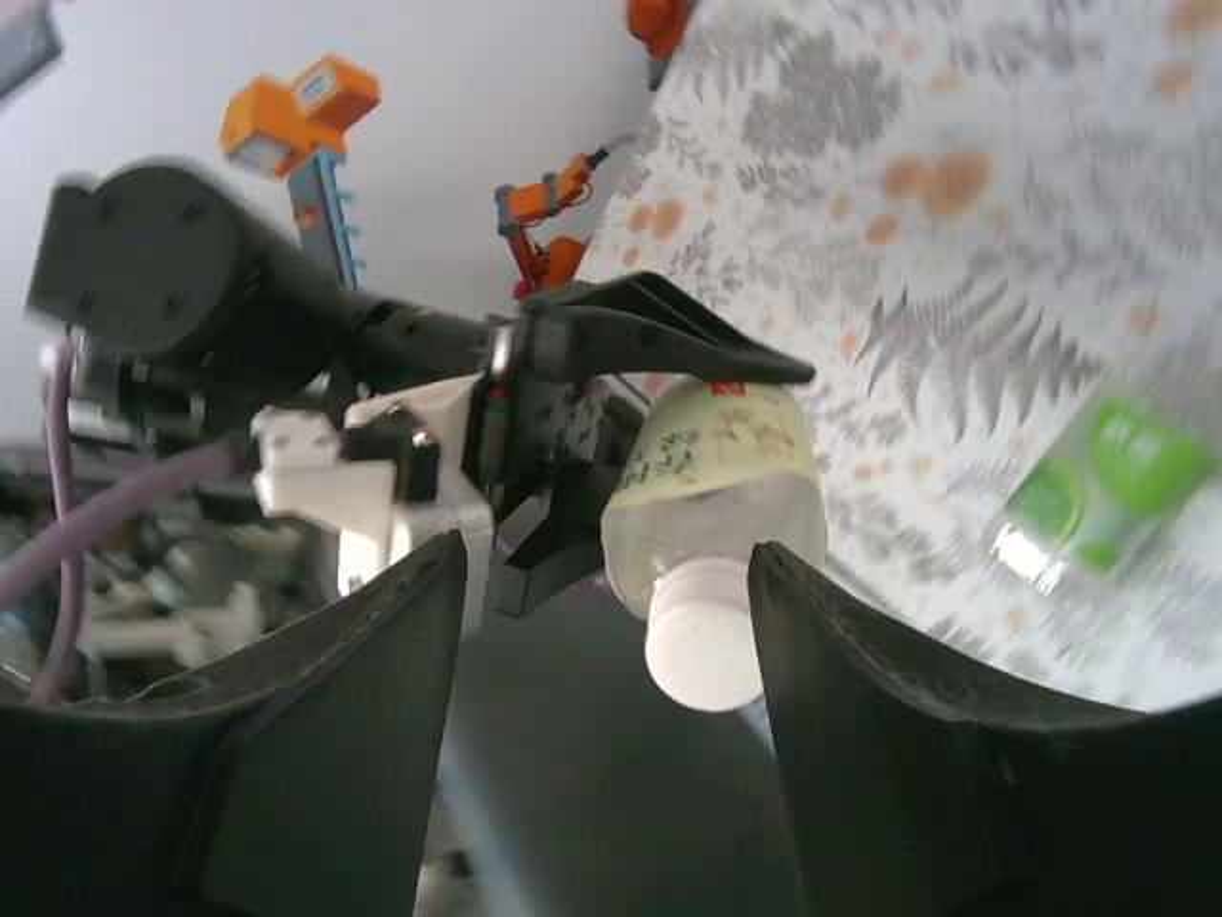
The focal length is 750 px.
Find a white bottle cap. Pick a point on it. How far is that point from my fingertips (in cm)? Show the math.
Where the fingertips would meet: at (605, 552), depth ≈ 14.9 cm
White bottle cap: at (697, 640), depth ≈ 16.4 cm
Ahead = object depth − fingertip depth = 16.4 − 14.9 = 1.5 cm
Right of the fingertips ≈ 2.0 cm
Down from the fingertips ≈ 2.1 cm
Total distance = √(ahead² + right² + down²) = √(1.5² + 2.0² + 2.1²) = 3.3 cm
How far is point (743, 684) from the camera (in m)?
0.165
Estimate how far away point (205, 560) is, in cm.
127.4
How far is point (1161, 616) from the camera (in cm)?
37.4
